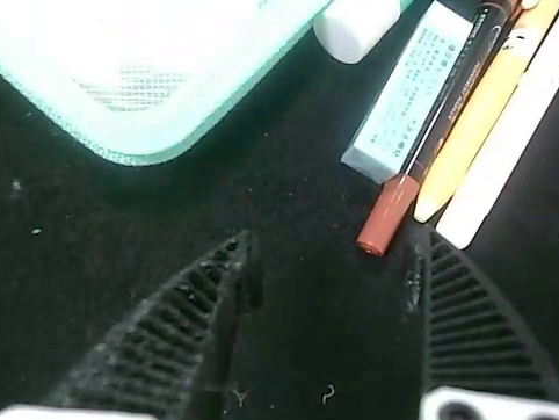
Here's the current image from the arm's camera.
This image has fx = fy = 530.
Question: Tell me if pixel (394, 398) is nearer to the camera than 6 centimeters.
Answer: No.

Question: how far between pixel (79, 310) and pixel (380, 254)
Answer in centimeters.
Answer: 8.7

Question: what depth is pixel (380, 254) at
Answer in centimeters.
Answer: 15.9

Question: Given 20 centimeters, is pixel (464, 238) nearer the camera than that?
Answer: Yes.

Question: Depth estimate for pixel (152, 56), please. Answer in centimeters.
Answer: 16.4

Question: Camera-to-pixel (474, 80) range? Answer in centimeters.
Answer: 16.9

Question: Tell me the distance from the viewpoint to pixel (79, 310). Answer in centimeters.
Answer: 15.0

